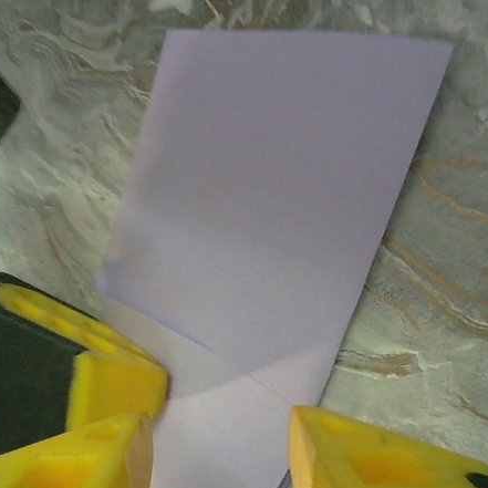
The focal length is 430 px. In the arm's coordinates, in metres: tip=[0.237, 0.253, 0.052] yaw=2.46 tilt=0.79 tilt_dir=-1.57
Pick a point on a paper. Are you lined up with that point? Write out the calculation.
Paper: pixel (277, 143)
Going straight down, the gripper lands at: (292, 403)
Gap right in the image ≈ 0.000 m
Gap up in the image ≈ 0.079 m
Image right, in the arm's axes = (cos(yaw), sin(yaw)) = (cos(2.46), sin(2.46)) = (-0.777, 0.630)
Image up, in the arm's axes = (-sin(yaw), cos(yaw)) = (-0.630, -0.777)
Move = gap right × image right + gap up × image up = 0.000 × (-0.777, 0.630) + 0.079 × (-0.630, -0.777) = (-0.050, -0.061) m
Goal = tip + move = (0.237, 0.253) + (-0.050, -0.061) = (0.187, 0.192) m
Distance to move = √((-0.050)² + (-0.061)²) = 0.079 m
Lined up (within 0.02 m)? 0.079 ≥ 0.02, so no
